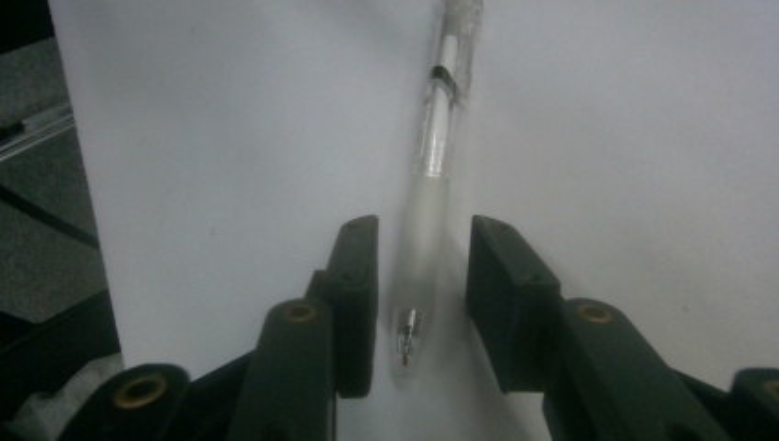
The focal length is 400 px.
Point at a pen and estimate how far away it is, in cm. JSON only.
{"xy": [423, 226], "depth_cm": 11.3}
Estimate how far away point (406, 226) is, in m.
0.116
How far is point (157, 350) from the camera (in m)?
0.113
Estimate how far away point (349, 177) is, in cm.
13.0
